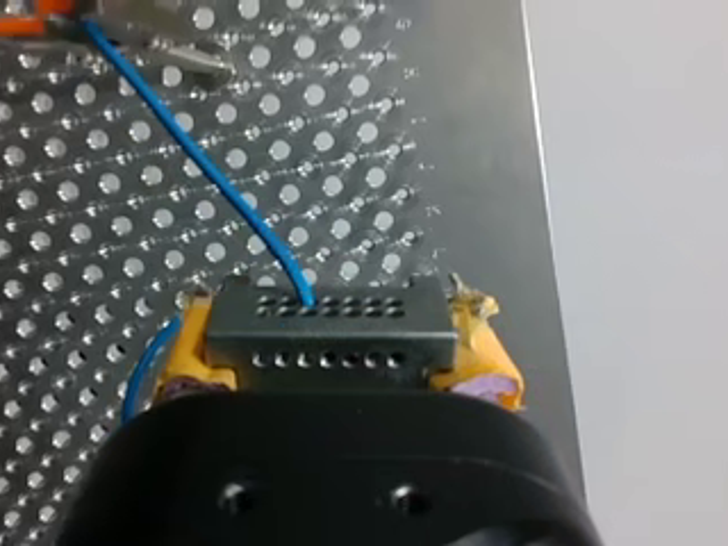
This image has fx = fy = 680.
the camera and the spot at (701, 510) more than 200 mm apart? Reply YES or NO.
YES
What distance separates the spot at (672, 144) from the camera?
315 mm
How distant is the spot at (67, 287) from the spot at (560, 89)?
247 mm
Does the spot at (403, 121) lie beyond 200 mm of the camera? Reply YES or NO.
YES
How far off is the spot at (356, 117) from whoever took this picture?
303 mm
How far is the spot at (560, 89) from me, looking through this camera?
309 mm
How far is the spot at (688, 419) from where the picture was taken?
346 mm
